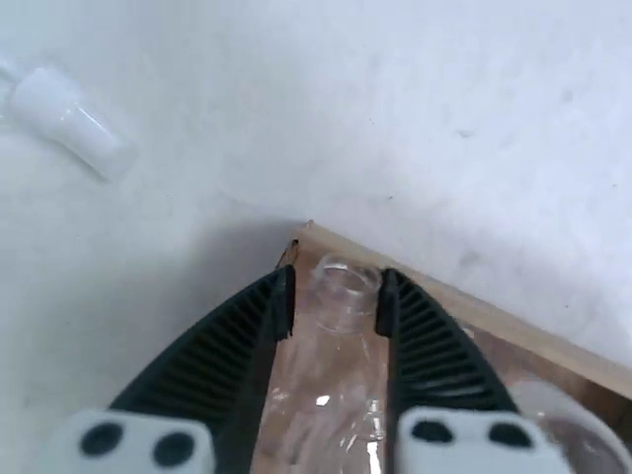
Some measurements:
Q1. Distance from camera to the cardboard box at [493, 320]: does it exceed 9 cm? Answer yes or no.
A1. yes

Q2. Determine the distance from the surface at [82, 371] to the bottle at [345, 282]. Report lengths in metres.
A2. ~0.119 m

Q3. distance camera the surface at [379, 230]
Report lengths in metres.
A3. ~0.173 m

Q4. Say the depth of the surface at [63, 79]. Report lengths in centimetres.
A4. ~16.9 cm

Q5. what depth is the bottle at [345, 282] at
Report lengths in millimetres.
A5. ~144 mm

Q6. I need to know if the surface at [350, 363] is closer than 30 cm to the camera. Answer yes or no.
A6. yes

